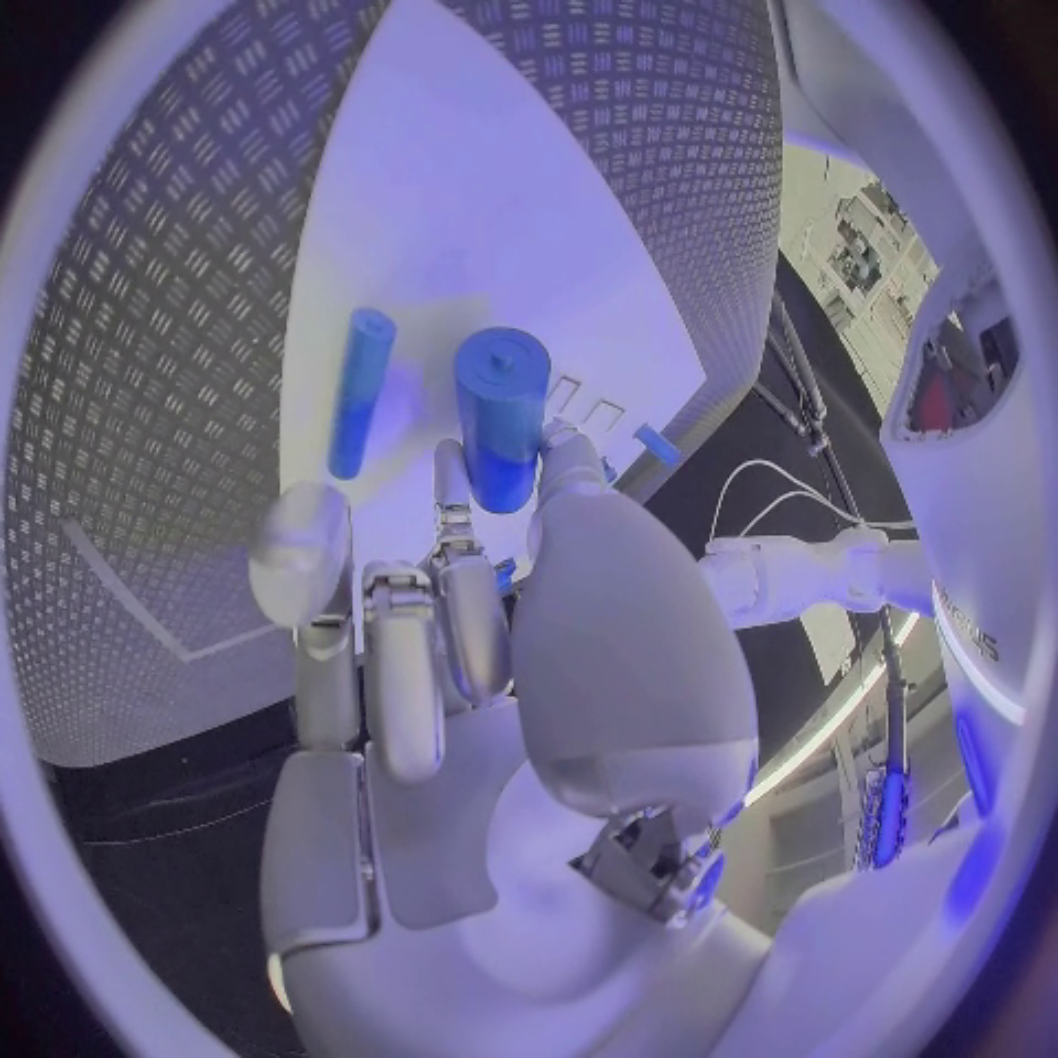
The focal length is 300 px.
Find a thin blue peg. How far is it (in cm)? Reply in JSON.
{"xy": [362, 391], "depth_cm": 7.8}
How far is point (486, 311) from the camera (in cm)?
10.0
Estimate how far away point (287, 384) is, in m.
0.073
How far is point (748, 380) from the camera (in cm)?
44.6
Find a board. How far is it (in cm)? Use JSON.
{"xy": [474, 199], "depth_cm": 6.6}
